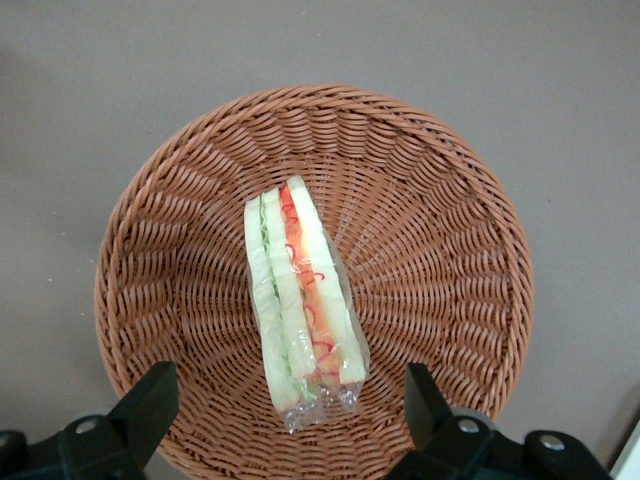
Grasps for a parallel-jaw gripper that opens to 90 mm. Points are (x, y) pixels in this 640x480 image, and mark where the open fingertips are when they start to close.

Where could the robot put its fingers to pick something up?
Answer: [[237, 344], [379, 305]]

